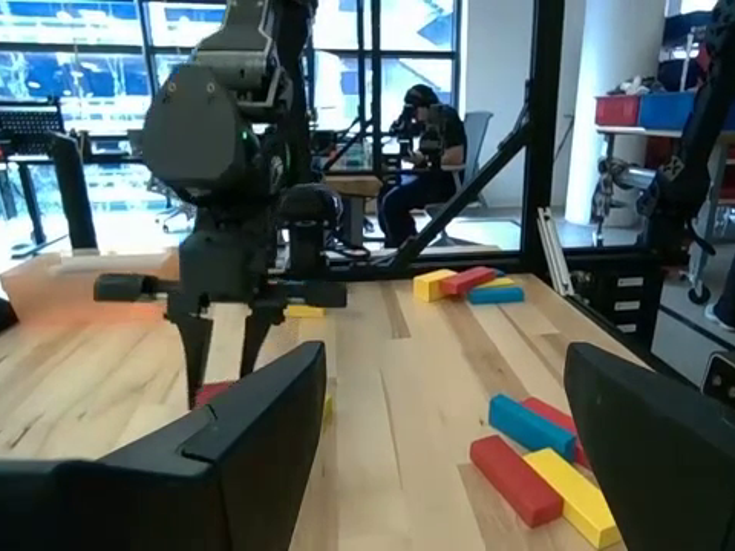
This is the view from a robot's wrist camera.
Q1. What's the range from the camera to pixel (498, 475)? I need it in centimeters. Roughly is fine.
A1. Pixel (498, 475) sits about 33 centimeters away.

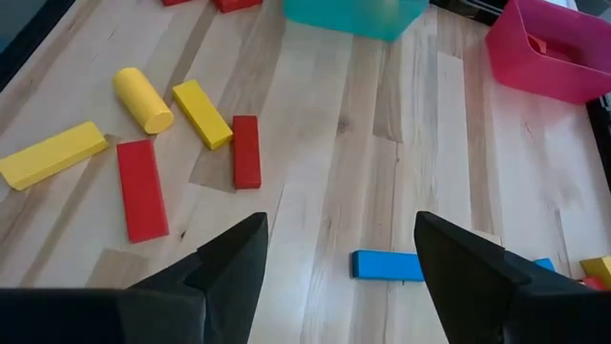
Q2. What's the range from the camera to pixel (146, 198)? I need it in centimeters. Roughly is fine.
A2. Pixel (146, 198) sits about 26 centimeters away.

